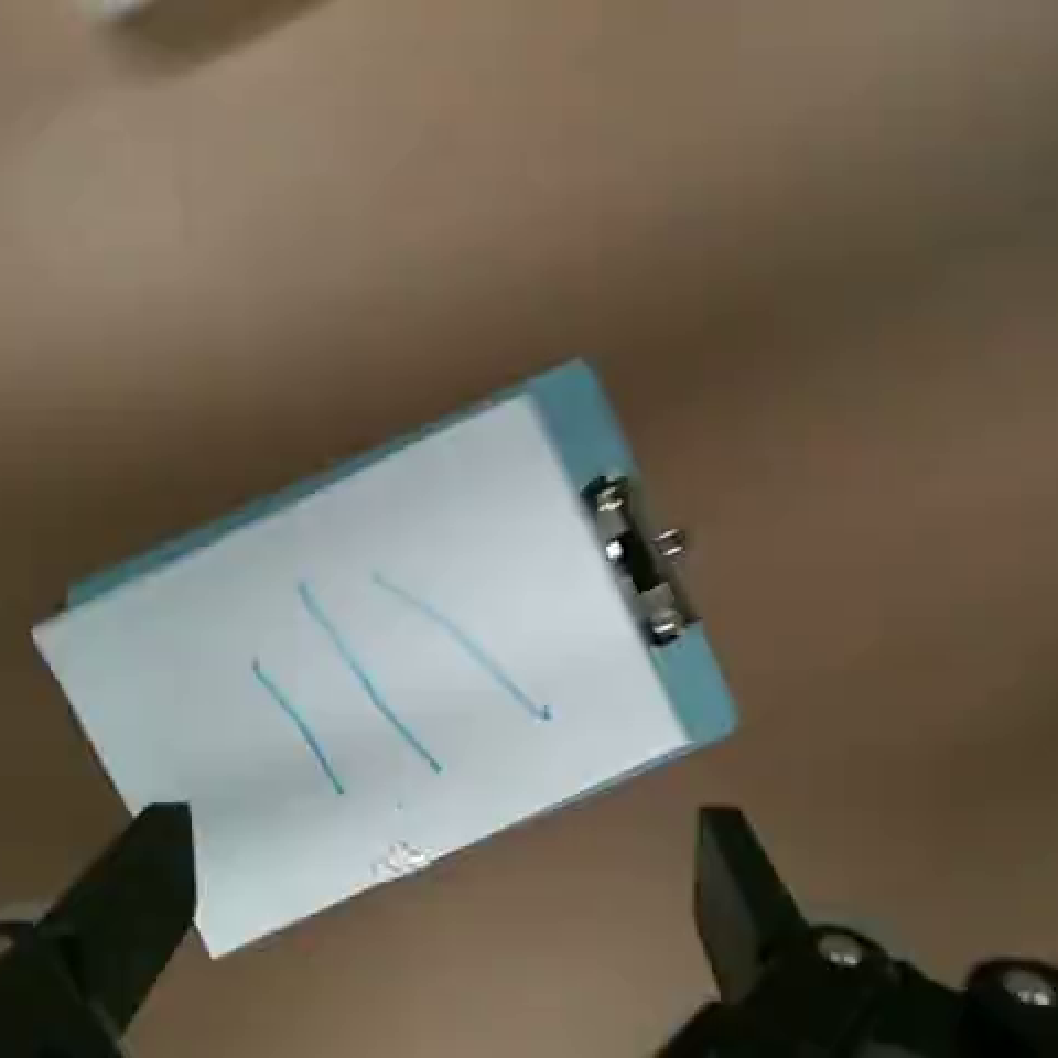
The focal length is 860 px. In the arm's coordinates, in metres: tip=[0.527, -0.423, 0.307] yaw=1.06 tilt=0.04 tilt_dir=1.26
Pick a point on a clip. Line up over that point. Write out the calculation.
Clip: at (635, 563)
Going straight down, the gripper lands at: (469, 566)
Gap right in the picture ≈ 0.090 m
Gap up in the picture ≈ 0.002 m
Picture right, in the arm's axes = (cos(yaw), sin(yaw)) = (cos(1.06), sin(1.06)) = (0.489, 0.872)
Picture up, in the arm's axes = (-sin(yaw), cos(yaw)) = (-0.872, 0.489)
Move = gap right · picture right + gap up · picture up = 0.090 · (0.489, 0.872) + 0.002 · (-0.872, 0.489) = (0.042, 0.079) m
Goal = tip + move = (0.527, -0.423) + (0.042, 0.079) = (0.569, -0.344) m
Length of the move = √(0.042² + 0.079²) = 0.089 m
Already lined up (within 0.02 m)? 0.089 ≥ 0.02, so no
